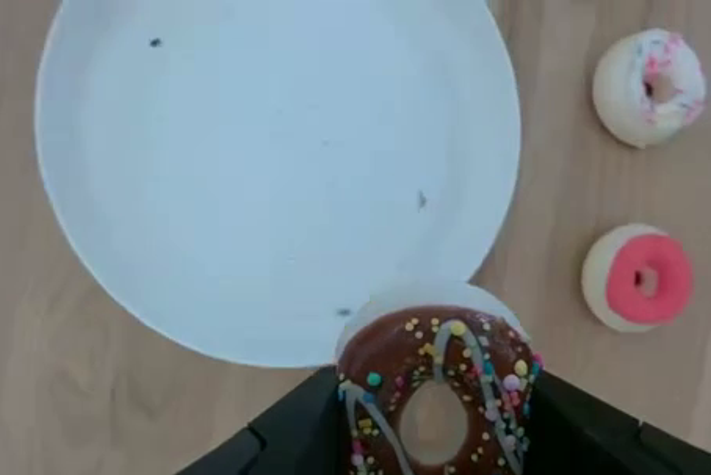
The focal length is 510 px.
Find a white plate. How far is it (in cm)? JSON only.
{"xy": [274, 173], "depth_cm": 21.9}
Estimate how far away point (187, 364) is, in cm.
22.6
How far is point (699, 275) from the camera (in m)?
0.252
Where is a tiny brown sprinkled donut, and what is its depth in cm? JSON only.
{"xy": [436, 424], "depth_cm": 9.0}
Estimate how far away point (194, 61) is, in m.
0.209
